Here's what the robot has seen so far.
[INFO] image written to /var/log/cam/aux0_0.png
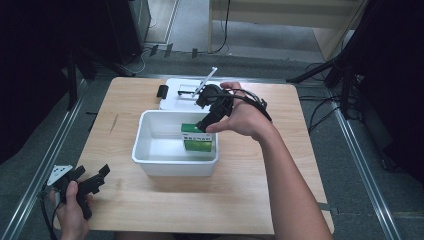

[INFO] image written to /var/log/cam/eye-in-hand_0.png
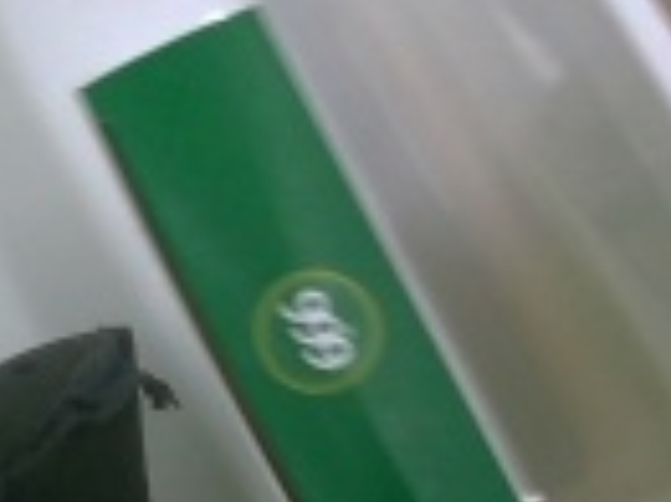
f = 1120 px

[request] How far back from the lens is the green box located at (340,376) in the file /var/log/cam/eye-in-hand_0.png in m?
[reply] 0.147 m.
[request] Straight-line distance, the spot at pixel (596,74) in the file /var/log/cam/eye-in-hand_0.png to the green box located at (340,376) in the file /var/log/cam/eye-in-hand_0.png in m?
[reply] 0.081 m.
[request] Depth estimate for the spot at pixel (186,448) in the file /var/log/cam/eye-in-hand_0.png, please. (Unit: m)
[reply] 0.287 m.
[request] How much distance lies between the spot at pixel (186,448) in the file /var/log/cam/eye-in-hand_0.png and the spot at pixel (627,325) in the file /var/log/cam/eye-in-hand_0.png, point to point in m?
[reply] 0.121 m.
